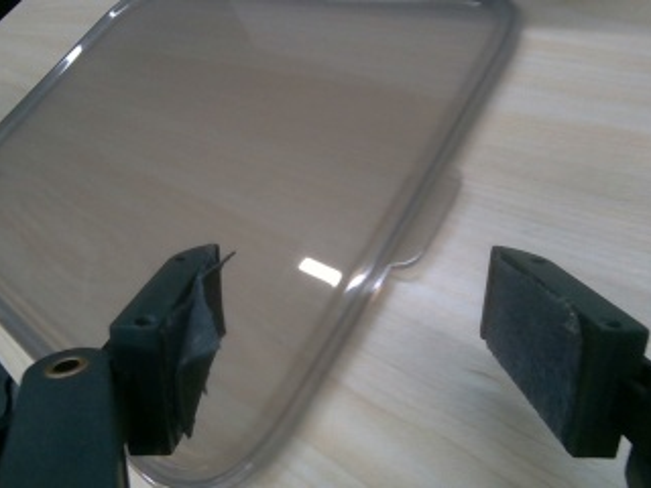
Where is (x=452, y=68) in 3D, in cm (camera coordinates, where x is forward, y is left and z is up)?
(19.2, -5.5, 7.6)

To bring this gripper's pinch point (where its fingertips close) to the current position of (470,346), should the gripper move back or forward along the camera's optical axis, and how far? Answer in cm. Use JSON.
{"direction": "forward", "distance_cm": 2.4}

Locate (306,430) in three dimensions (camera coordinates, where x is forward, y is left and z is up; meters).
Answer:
(0.142, 0.006, -0.060)

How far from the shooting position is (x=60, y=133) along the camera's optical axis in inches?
11.21

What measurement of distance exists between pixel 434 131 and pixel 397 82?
0.04 m

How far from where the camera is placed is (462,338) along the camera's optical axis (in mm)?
139

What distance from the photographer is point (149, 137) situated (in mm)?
246

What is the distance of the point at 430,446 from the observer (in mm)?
128

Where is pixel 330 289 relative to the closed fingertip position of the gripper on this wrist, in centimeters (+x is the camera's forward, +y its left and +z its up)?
(5.0, 0.4, -1.0)

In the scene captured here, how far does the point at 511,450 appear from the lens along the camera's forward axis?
4.75 inches

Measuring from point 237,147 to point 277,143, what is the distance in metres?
0.02

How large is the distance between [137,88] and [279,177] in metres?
0.14

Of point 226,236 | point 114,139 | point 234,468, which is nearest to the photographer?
point 234,468

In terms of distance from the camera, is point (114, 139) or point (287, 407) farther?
point (114, 139)

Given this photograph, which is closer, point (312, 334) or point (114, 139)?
point (312, 334)

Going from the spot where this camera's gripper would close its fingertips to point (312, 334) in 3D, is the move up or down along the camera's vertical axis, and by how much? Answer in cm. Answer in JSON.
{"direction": "down", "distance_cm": 2.6}

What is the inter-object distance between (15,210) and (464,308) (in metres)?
0.27

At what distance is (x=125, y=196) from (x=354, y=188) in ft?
0.42

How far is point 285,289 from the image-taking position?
0.17m

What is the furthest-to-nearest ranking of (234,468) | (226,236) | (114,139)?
(114,139)
(226,236)
(234,468)

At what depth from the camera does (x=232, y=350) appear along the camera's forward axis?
165 mm

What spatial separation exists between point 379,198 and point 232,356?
82 millimetres

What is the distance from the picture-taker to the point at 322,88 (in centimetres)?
21.5

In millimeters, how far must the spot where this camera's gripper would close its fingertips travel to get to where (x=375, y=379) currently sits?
48

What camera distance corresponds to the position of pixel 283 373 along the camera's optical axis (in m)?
0.15

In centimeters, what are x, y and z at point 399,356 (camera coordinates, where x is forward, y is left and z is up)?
(14.3, -2.4, -3.6)

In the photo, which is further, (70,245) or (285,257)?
(70,245)
